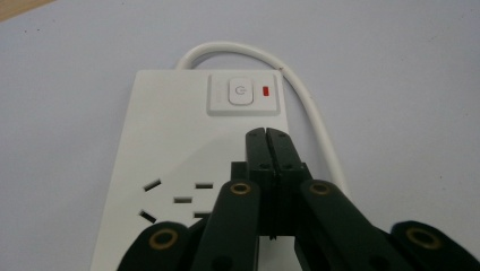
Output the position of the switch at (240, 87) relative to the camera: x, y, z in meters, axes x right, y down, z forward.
(0.000, -0.026, 0.134)

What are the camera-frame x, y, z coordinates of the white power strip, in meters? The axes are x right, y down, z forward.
(-0.024, -0.014, 0.129)

